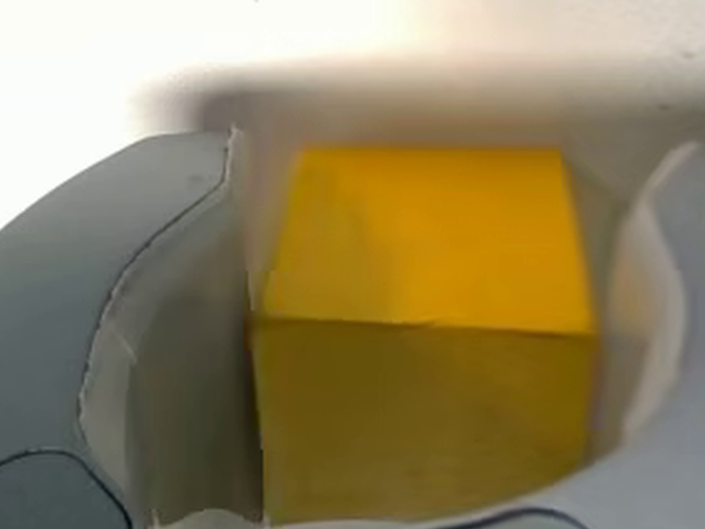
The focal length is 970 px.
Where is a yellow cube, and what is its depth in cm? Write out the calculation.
Location: (423, 324)
Endpoints: (253, 337), (593, 325)
Size in pixels = sqrt((593 - 253)^2 + (337 - 325)^2) = 340 px
Real size ≈ 3.9 cm
Distance from the camera = focal length * real size / size in pixels = 970 * 3.9 / 340 = 11.1 cm
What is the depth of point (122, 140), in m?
0.152
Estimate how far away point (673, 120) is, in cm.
13.3
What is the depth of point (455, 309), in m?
0.112
